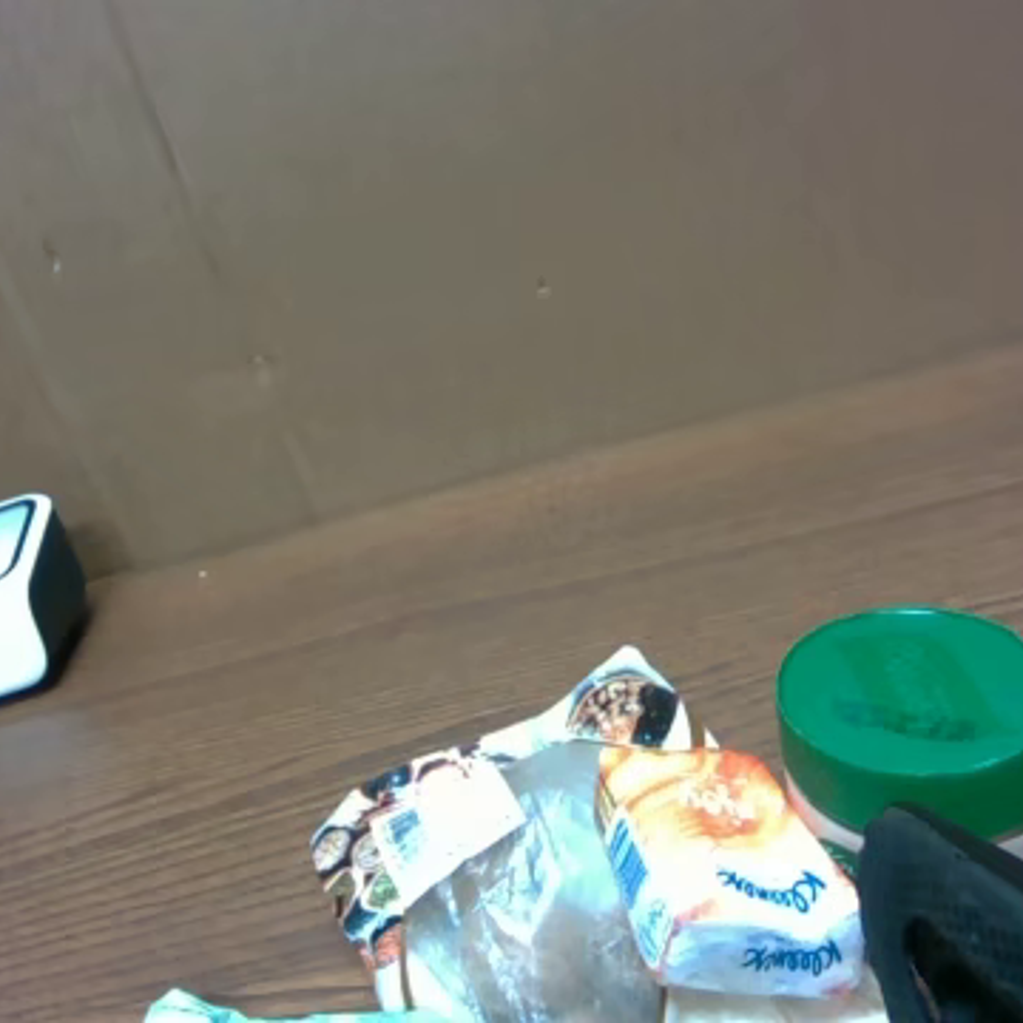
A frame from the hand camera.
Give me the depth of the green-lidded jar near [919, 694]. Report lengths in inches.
9.0 in
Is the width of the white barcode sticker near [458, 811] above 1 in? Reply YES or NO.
YES
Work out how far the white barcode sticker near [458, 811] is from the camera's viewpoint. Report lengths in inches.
12.2 in
